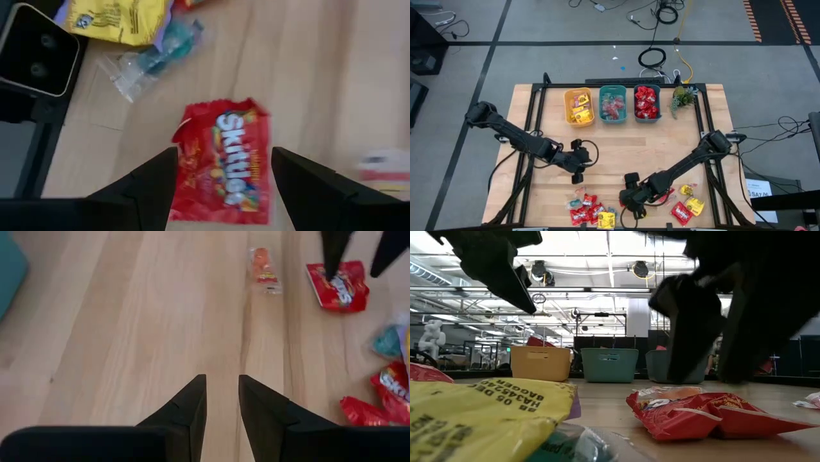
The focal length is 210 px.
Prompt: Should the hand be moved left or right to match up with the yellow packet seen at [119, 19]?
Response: Left!

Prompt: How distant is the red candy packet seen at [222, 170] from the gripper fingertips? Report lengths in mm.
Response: 18 mm.

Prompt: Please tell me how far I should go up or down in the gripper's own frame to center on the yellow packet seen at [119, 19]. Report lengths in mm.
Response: Just 67 mm up.

